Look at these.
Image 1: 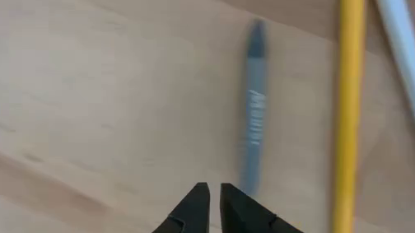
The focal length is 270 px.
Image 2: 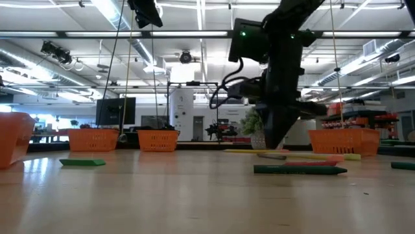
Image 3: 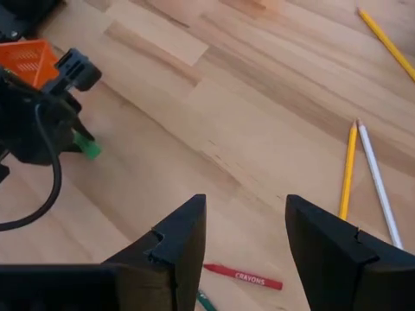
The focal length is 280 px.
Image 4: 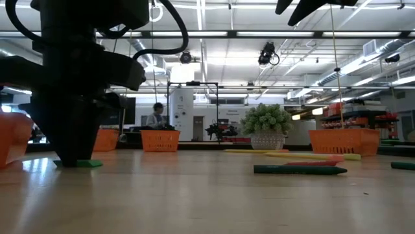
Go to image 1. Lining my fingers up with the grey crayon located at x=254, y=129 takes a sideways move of 1.7 cm to the right.
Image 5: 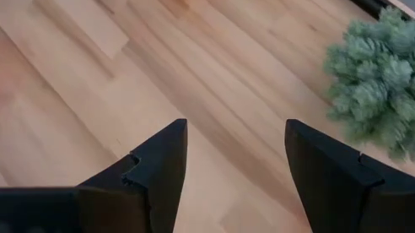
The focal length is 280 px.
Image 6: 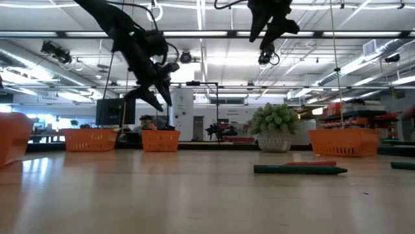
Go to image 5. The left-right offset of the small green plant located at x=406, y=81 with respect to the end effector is 14.7 cm to the right.
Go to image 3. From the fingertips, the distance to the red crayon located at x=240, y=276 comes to 22.5 cm.
